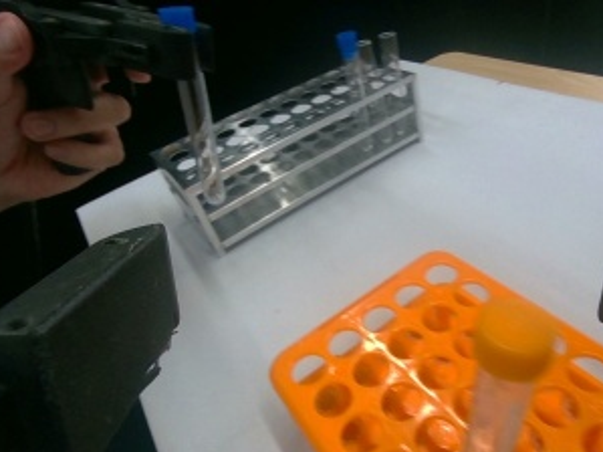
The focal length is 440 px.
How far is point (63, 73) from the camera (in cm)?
23.8
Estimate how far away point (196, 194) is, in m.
0.35
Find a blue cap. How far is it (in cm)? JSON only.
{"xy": [345, 37], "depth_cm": 37.6}
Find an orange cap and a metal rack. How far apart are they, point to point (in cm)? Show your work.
Orange cap: at (515, 327), depth ≈ 11.1 cm
Metal rack: at (317, 134), depth ≈ 41.6 cm
Gap in the image plane ≈ 14.7 cm
Depth gap = 41.6 - 11.1 = 30.5 cm
Total distance = √(gap in the image plane² + depth gap²) = √(14.7² + 30.5²) = 33.9 cm
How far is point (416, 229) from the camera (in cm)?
35.8
